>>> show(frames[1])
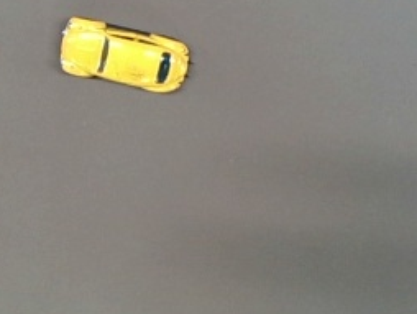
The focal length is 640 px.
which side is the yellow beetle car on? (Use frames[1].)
left
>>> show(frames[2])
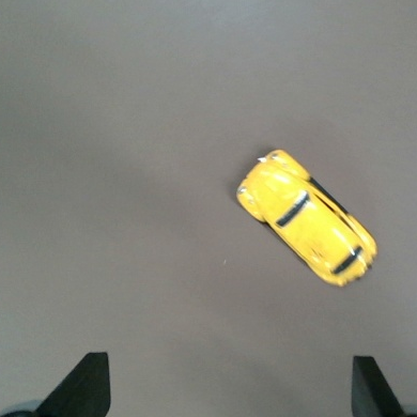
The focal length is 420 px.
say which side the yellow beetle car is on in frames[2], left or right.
right
